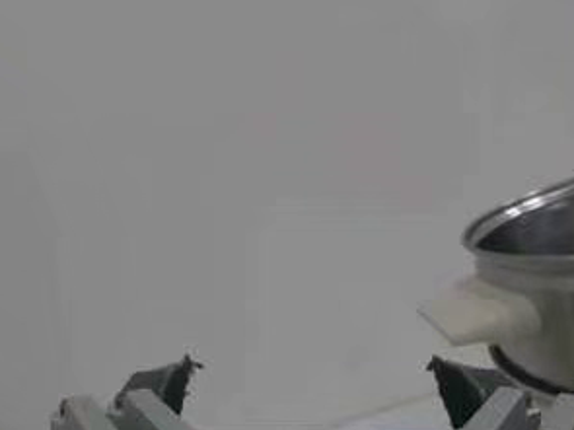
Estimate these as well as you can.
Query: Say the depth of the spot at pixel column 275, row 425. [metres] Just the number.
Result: 0.724
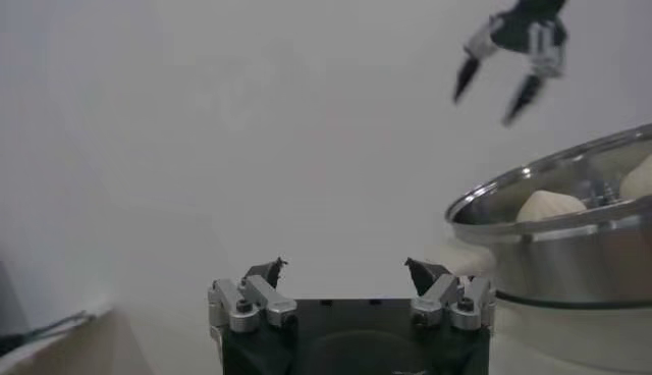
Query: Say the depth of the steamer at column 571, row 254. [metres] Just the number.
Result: 0.242
